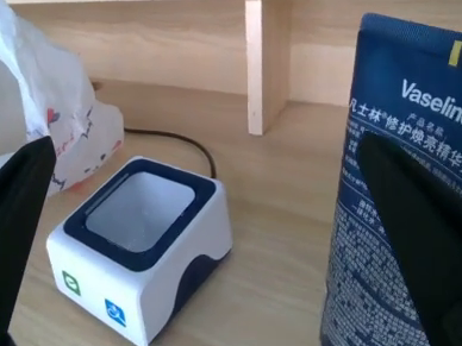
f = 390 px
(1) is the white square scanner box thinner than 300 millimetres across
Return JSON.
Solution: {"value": true}
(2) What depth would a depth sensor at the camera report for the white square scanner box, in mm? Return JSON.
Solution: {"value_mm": 249}
